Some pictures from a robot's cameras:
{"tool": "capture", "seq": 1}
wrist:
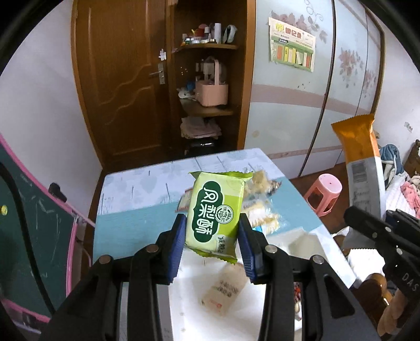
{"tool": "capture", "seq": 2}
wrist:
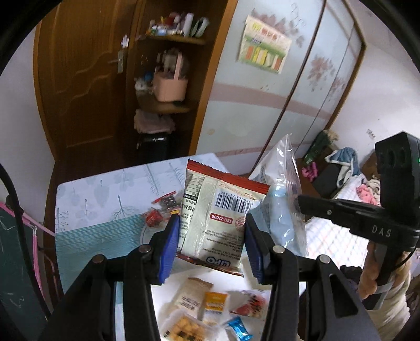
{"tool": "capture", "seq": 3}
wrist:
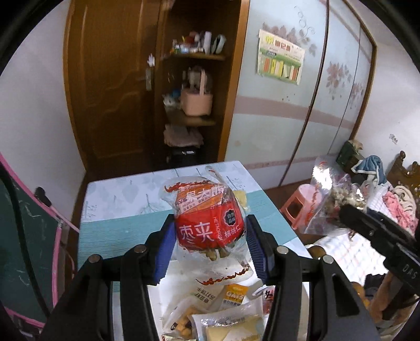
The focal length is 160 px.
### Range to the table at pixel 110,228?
The depth is 15.5 inches.

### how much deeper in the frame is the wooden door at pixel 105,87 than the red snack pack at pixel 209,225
That's about 34.7 inches.

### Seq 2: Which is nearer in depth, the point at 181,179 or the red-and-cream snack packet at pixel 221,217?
Looks like the red-and-cream snack packet at pixel 221,217.

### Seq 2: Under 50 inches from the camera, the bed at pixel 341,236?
yep

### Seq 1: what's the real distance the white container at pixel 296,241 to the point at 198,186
Roughly 13.4 inches.

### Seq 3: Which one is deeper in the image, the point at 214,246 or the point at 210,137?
Probably the point at 210,137.

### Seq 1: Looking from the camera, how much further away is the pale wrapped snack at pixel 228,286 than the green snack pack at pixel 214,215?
Roughly 6.3 inches.

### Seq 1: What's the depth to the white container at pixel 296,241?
About 13.1 inches from the camera.

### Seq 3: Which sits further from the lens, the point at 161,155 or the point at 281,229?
The point at 161,155 is farther.

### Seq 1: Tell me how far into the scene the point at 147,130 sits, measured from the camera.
About 55.0 inches.

